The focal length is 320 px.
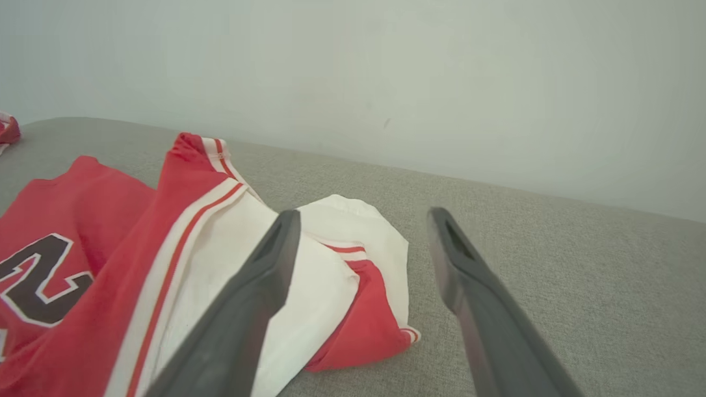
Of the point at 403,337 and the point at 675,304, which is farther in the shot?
the point at 675,304

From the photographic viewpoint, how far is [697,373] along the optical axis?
171 mm

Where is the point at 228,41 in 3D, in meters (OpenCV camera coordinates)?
(-0.200, -0.255, 0.534)

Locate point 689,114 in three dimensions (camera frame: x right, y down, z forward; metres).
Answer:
(0.441, -0.111, 0.369)

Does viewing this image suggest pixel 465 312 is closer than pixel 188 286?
Yes

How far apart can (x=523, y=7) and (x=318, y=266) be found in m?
0.41

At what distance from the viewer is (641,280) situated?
0.23 meters

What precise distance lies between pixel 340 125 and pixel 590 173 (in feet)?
1.31

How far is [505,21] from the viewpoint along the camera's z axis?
395mm

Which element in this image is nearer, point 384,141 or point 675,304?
point 675,304

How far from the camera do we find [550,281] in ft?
0.76

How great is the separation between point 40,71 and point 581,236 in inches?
40.91

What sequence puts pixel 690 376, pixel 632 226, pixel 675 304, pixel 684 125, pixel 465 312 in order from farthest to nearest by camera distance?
pixel 684 125 > pixel 632 226 > pixel 675 304 > pixel 690 376 > pixel 465 312

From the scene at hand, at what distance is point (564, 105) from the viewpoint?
1.367 ft

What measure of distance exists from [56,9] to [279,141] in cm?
49.1

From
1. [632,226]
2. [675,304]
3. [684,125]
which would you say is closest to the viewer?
[675,304]

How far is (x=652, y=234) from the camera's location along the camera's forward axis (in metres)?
0.29

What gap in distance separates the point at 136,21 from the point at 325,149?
390 millimetres

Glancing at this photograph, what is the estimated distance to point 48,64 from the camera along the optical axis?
0.69 m

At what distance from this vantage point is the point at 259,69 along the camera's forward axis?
541 millimetres

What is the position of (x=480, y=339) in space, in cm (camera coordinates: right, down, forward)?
(2.8, 3.1, 6.7)

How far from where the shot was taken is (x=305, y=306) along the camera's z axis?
7.63 inches

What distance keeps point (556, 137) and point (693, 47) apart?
0.589ft
